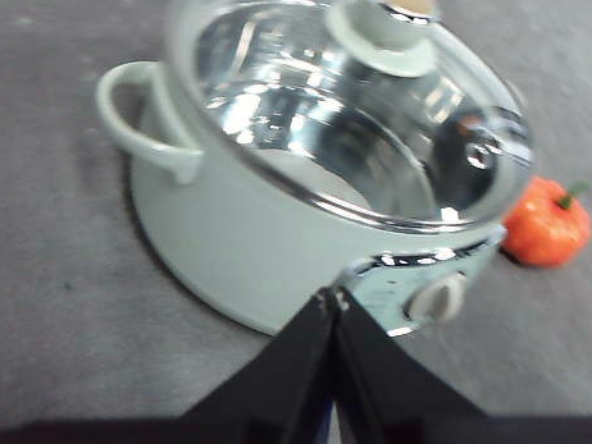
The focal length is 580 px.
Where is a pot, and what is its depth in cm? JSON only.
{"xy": [320, 142], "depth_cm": 48.7}
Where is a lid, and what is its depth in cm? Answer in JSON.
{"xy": [310, 99], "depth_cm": 46.6}
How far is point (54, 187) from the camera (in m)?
0.398
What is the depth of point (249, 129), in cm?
45.4
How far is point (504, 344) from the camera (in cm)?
44.1
